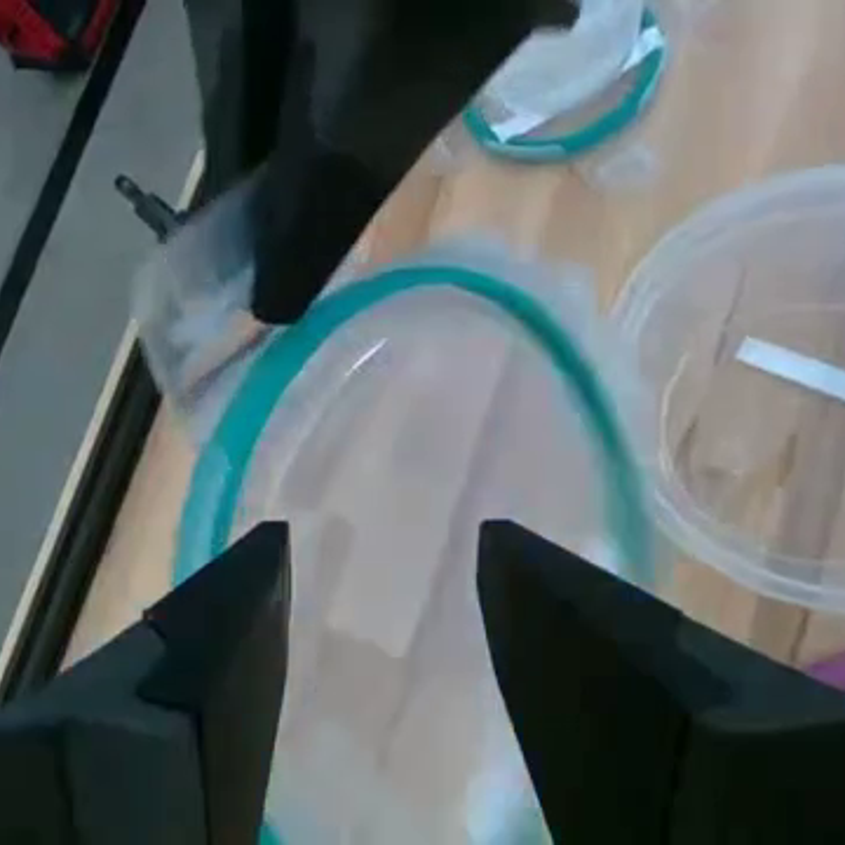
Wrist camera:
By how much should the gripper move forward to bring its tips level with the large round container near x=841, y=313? Looks like 228 mm.
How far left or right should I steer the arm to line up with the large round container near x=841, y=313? Estimate: 214 mm to the right.
